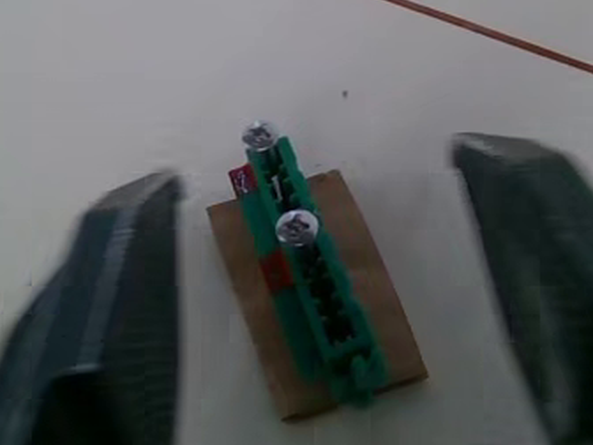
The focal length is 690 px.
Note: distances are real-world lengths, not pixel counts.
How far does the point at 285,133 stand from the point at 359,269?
0.121ft

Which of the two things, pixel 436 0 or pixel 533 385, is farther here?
pixel 436 0

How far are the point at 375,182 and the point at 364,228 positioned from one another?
0.01 metres

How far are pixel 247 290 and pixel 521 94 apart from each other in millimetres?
74

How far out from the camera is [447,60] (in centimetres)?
15.4

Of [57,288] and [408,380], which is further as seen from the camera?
[408,380]

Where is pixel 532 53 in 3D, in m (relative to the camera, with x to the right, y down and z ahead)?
(0.053, -0.038, 0.155)

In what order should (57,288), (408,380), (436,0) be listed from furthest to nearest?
(436,0)
(408,380)
(57,288)

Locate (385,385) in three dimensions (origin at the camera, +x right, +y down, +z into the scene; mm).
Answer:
(14, 25, 111)

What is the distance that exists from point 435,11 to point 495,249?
0.08 meters

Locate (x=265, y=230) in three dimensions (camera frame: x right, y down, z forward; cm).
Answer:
(-0.5, 0.1, 11.9)

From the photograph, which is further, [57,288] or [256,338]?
[256,338]

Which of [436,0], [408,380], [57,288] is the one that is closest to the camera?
[57,288]

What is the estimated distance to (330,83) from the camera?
15.0 centimetres

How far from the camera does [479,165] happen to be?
0.342ft

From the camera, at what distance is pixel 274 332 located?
0.12 m

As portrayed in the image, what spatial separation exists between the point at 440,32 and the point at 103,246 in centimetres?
11.0

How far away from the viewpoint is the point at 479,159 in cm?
10.4

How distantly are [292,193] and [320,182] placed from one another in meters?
0.01

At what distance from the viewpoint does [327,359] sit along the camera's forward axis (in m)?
0.11

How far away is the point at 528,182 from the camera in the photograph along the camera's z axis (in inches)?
3.18

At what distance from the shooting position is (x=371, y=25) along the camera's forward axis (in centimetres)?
16.1

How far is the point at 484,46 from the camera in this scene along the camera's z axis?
156 mm
